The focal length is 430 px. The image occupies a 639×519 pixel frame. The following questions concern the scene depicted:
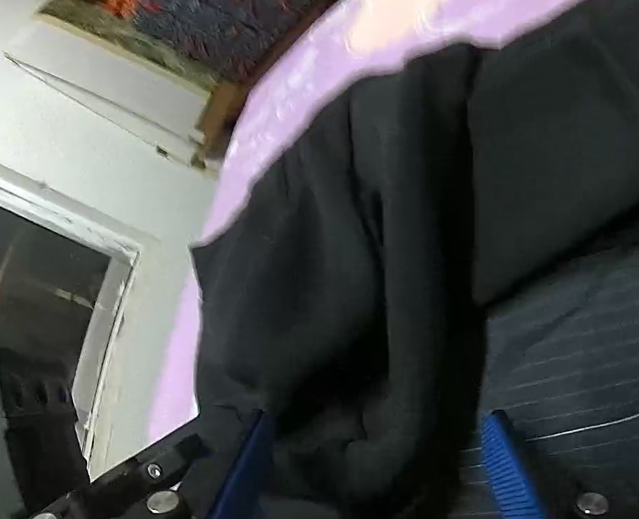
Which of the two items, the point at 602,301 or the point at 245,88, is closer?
the point at 602,301

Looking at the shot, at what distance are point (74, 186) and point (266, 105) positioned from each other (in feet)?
2.912

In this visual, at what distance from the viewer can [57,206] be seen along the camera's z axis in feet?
3.843

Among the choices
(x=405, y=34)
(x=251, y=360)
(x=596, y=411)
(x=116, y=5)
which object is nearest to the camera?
(x=596, y=411)

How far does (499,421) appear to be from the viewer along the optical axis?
10.3 centimetres

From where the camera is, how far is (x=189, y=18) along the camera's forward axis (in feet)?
4.233

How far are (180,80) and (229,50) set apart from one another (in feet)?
0.675

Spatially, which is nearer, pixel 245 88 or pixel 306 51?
pixel 306 51

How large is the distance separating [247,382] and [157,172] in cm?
134.1

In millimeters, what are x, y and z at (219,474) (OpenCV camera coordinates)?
(-23, 46, 85)

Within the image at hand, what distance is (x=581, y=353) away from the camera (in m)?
0.116

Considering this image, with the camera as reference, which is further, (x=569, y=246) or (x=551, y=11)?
(x=551, y=11)

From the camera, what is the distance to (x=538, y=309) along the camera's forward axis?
0.450ft

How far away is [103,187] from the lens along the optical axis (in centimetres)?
123.6

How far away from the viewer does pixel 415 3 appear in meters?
0.370

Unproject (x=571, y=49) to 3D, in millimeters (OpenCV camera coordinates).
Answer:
(93, -86, 132)

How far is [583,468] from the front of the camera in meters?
0.098

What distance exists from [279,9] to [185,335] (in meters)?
1.155

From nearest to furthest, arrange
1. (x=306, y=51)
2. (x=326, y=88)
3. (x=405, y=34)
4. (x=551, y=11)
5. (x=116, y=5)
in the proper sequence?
(x=551, y=11), (x=405, y=34), (x=326, y=88), (x=306, y=51), (x=116, y=5)

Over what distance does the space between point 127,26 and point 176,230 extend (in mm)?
835

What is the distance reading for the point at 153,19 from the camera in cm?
130.3

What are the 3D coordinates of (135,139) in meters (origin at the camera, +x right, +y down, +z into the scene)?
(-0.626, -0.415, 1.328)

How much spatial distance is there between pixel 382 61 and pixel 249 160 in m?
0.259
